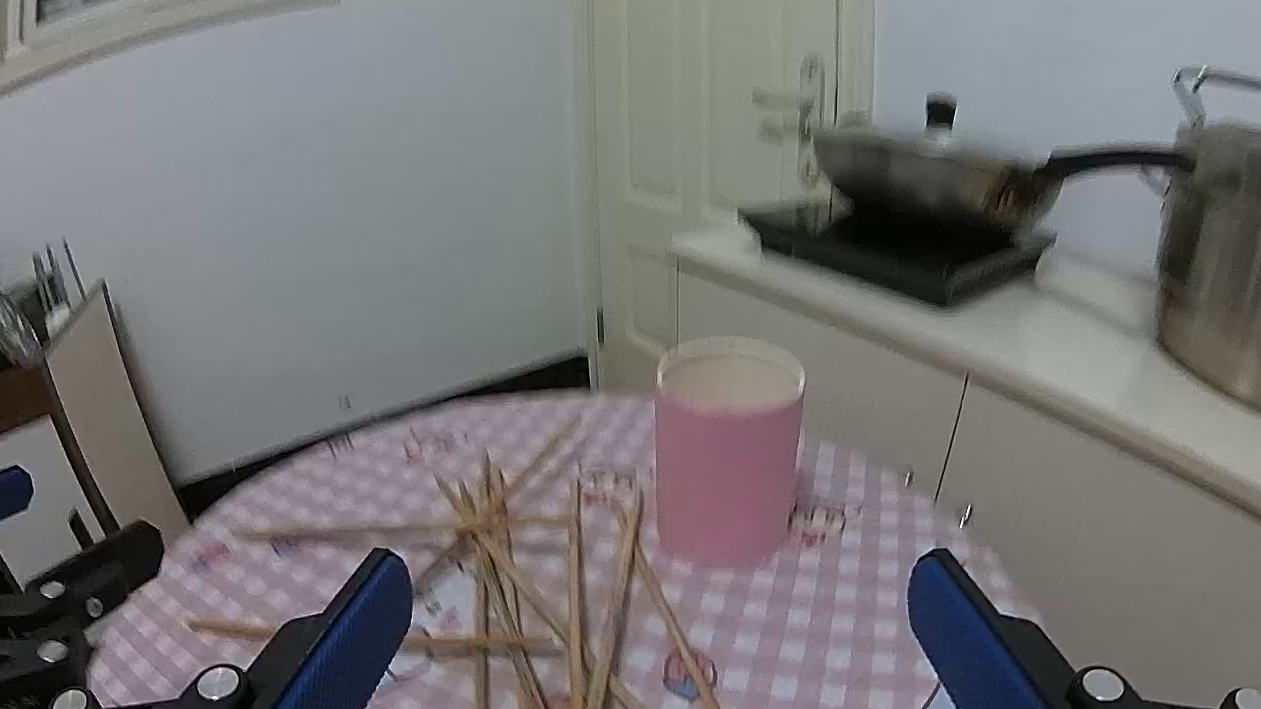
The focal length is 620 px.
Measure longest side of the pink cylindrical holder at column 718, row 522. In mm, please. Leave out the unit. 132
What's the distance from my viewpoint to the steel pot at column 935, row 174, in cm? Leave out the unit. 54.8
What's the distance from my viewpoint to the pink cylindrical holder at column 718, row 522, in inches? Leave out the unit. 12.9
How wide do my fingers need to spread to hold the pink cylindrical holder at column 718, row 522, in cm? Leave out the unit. 7.5
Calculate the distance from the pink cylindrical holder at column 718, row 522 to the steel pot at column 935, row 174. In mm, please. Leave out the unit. 434
